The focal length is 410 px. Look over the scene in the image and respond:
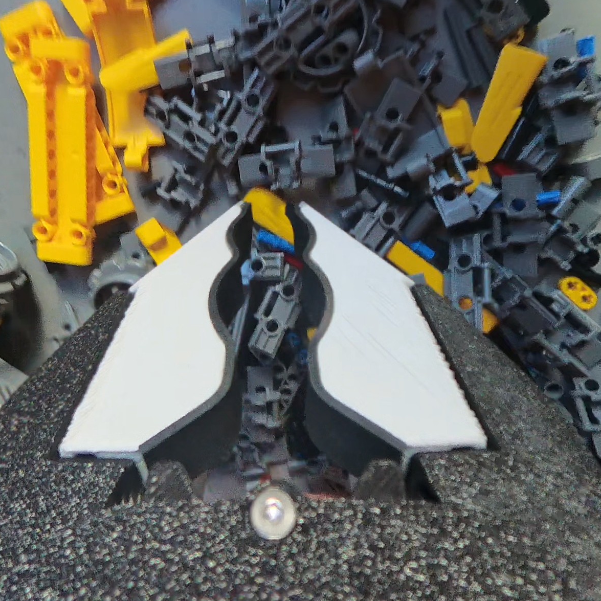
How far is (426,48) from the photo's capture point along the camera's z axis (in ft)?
0.471

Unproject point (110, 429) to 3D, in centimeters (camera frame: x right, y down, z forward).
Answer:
(-3.1, 2.0, 6.7)

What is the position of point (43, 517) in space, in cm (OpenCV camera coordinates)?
(-3.4, 2.8, 5.6)

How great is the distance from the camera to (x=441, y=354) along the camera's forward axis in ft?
0.272

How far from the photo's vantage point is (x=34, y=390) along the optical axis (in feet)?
0.234

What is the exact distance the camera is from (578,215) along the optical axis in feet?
0.526

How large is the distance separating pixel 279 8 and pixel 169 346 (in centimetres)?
13.5

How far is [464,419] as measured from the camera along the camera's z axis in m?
0.072

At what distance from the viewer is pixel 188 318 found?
0.286 feet

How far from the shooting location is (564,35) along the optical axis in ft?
0.451

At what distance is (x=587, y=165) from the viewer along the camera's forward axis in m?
0.151

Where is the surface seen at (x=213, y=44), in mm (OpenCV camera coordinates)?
(-33, -96, 141)

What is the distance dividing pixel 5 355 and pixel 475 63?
0.245m

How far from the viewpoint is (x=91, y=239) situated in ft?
0.576

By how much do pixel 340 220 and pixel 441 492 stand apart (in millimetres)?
122
